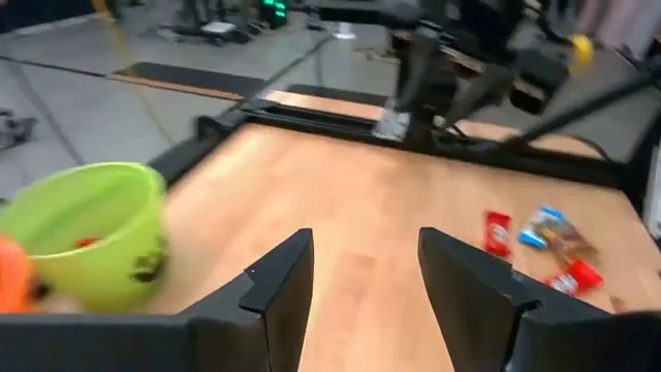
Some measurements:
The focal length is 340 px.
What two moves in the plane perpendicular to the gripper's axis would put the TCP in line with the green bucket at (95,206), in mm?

298 left; 101 down

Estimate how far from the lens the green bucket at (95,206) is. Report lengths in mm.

400

